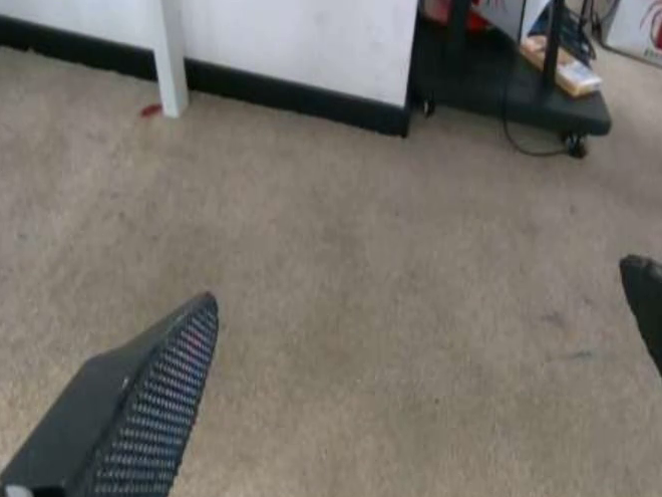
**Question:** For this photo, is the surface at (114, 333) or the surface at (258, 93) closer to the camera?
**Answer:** The surface at (114, 333) is nearer.

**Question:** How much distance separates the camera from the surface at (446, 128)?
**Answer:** Estimated at 97.1 cm.

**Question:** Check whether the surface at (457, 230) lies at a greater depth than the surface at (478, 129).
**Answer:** No

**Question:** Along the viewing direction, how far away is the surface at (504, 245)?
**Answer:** Looks like 76.7 cm.

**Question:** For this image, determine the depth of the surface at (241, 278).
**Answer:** 68.4 cm, roughly.

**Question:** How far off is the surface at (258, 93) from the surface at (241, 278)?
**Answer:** About 36.1 cm.

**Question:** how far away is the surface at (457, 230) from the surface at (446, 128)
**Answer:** Just about 24.9 cm.

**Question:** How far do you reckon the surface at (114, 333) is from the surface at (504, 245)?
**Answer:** Around 56.8 cm.

